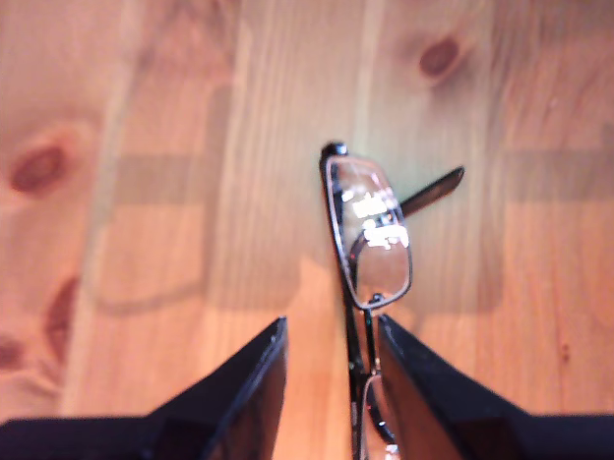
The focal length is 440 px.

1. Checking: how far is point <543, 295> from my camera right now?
0.149 m
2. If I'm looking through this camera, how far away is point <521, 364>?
0.147 m
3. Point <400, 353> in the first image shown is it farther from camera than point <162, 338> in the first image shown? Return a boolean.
false
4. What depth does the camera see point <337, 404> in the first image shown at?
0.151 m
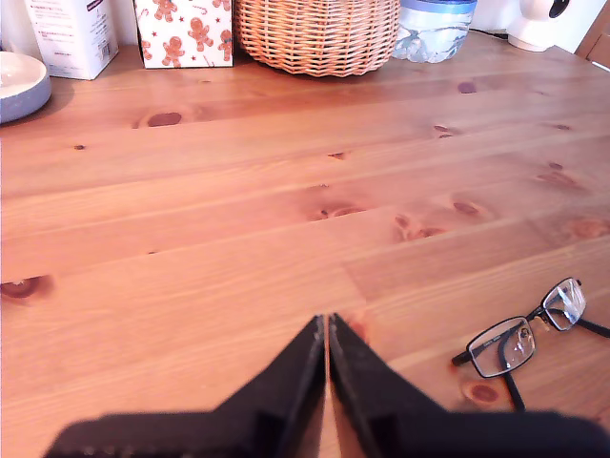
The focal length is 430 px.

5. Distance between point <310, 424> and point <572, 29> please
0.760 m
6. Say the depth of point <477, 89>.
0.498 m
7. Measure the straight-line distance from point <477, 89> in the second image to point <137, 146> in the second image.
0.373 m
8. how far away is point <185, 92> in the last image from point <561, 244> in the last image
0.385 m
